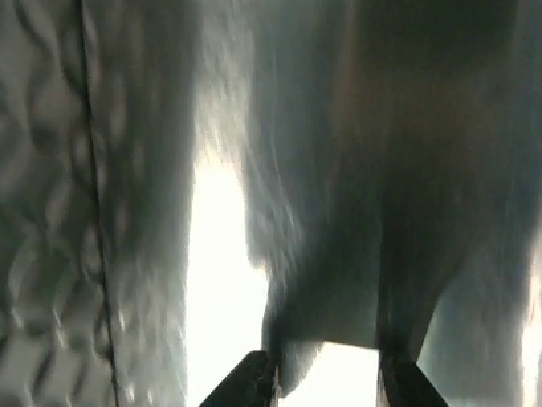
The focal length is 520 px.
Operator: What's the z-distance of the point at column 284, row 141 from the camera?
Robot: approximately 8.5 cm
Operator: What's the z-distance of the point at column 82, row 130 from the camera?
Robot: approximately 8.8 cm
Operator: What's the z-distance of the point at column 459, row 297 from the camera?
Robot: approximately 8.6 cm
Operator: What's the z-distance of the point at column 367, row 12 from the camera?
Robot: approximately 7.6 cm
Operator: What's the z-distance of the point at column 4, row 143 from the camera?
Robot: approximately 7.4 cm
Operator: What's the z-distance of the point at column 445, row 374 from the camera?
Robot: approximately 9.2 cm
